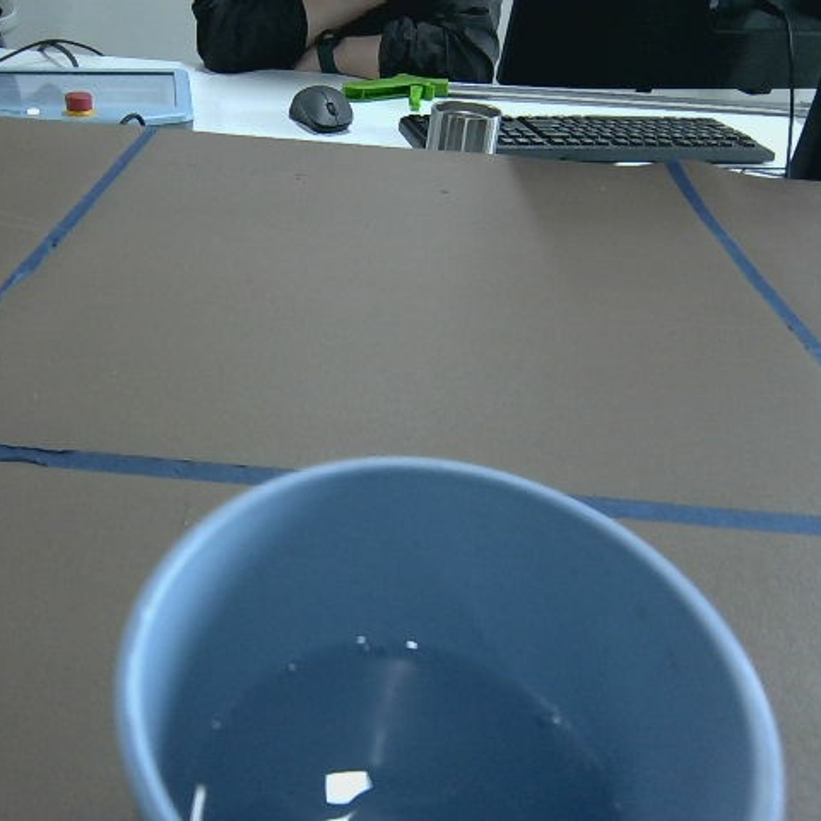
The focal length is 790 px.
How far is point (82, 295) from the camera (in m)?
0.39
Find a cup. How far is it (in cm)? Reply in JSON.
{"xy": [387, 637], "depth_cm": 14.5}
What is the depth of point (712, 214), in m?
0.54
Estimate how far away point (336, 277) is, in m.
0.43
